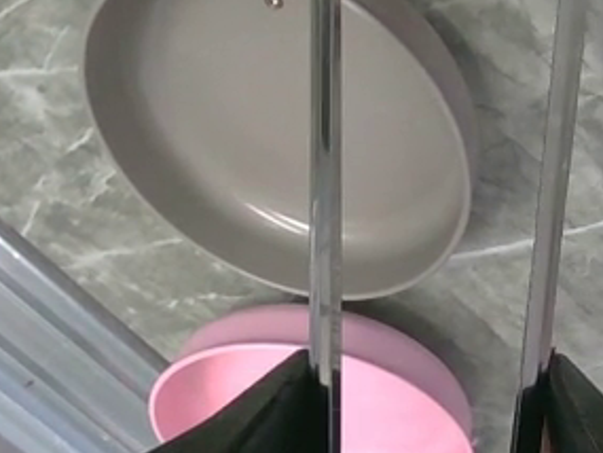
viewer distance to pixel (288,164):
0.264 m.
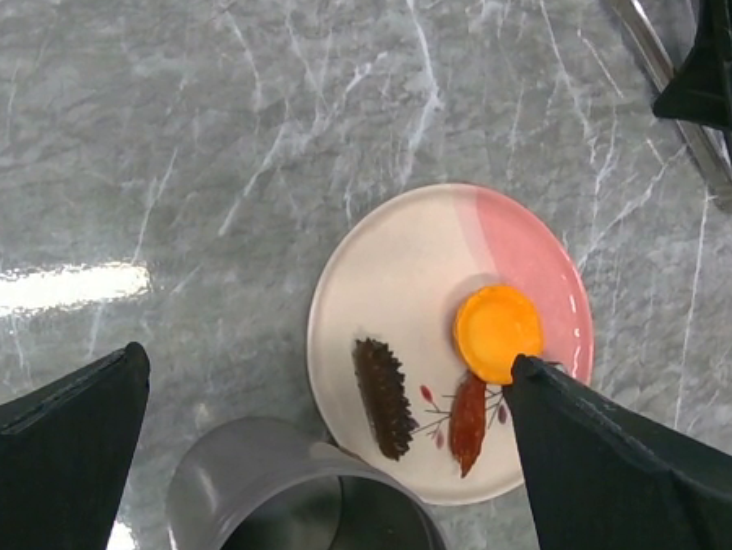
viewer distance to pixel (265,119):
0.402 m.
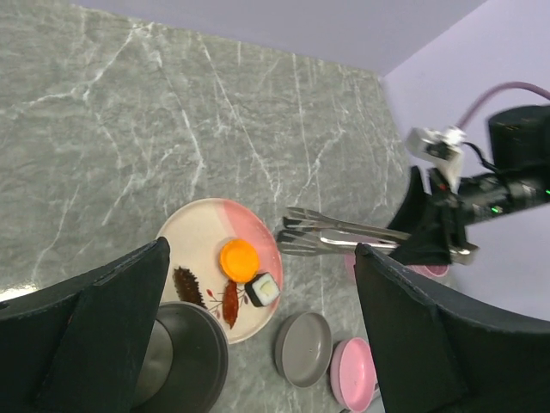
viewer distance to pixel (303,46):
0.761 m.
